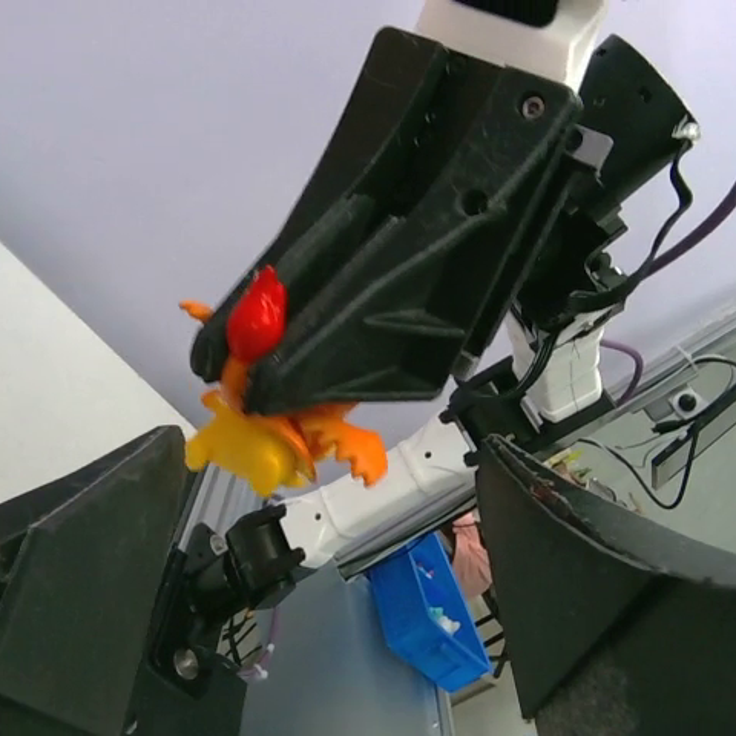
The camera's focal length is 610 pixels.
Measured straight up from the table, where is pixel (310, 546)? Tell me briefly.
Relative to the table, the height of pixel (310, 546) is 156 millimetres.

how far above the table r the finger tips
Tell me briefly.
The tool tip's height over the table is 380 millimetres.

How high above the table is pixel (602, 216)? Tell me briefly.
Relative to the table, the height of pixel (602, 216) is 495 millimetres.

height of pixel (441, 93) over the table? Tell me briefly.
Pixel (441, 93) is 456 millimetres above the table.

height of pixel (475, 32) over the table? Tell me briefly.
Relative to the table, the height of pixel (475, 32) is 475 millimetres.

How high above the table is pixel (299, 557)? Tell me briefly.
Pixel (299, 557) is 143 millimetres above the table.

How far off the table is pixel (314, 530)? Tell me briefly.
Relative to the table, the height of pixel (314, 530) is 166 millimetres.

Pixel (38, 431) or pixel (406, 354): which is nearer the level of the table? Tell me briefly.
Of pixel (38, 431) and pixel (406, 354), pixel (38, 431) is lower.

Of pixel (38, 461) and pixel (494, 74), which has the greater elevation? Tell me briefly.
The one that's higher is pixel (494, 74).

